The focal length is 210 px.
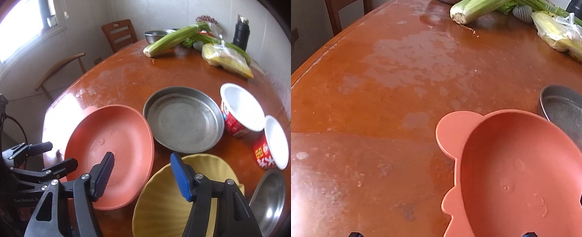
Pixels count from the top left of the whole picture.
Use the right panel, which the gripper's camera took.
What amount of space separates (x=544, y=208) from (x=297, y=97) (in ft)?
0.849

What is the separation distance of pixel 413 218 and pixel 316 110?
13.7 cm

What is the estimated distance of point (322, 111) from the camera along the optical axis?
181 millimetres

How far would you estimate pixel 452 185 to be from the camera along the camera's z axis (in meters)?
0.148

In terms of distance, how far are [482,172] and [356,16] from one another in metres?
1.297

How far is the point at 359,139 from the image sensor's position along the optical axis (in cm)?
16.5

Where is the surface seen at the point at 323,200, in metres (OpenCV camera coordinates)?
(-0.080, 0.052, 0.125)

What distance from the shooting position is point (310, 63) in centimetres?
23.8

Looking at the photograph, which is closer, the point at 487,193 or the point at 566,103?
the point at 487,193

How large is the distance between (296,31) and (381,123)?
3.714 ft

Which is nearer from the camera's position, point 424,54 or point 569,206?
point 569,206

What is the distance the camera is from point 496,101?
0.229m

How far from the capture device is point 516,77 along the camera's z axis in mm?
276

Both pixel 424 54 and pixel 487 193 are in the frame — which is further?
pixel 424 54

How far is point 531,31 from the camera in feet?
1.565

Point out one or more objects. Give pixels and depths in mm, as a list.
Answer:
- steel pan (581,132): 225 mm
- wooden table (364,115): 184 mm

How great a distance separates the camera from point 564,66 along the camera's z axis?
0.369 m

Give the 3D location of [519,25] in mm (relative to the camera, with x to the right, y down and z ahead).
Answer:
(203, -252, 482)
